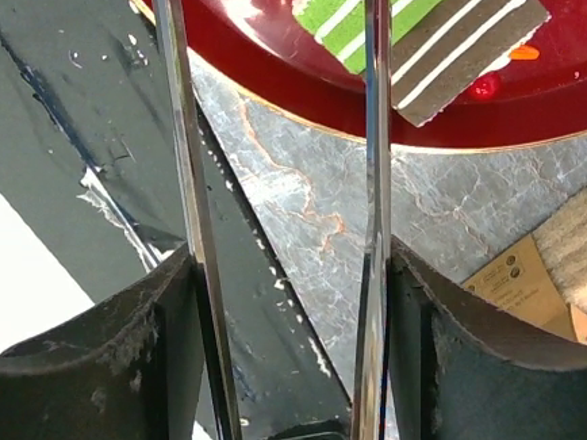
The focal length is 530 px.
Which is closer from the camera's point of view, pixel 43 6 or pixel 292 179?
pixel 43 6

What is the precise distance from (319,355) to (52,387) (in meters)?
0.32

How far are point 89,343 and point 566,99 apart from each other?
215mm

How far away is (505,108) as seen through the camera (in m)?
0.23

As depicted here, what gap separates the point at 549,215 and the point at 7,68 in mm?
272

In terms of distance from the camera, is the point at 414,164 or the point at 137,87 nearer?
the point at 137,87

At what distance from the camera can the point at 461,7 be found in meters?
0.18

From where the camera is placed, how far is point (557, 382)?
46 millimetres

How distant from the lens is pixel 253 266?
30.4cm

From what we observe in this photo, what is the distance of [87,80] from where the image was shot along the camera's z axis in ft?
0.77

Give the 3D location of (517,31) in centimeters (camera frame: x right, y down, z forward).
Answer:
(8.1, -6.8, 18.4)

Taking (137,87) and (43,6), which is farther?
(137,87)

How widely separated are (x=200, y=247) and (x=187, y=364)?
0.102 feet

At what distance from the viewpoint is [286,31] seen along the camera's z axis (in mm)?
213

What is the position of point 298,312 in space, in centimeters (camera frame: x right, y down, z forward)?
(0.3, 5.6, 32.9)

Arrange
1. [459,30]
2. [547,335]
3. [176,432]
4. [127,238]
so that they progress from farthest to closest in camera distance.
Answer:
[127,238]
[459,30]
[176,432]
[547,335]

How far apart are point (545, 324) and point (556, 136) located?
0.293 ft

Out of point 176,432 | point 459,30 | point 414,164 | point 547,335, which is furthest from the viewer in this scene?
point 414,164

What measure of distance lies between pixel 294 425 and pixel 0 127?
29.0cm

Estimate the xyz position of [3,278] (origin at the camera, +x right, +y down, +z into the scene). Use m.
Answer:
(-0.169, 0.034, 0.313)

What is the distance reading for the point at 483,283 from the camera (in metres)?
0.29

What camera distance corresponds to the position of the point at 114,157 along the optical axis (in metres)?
0.26

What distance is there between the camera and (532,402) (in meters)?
0.05
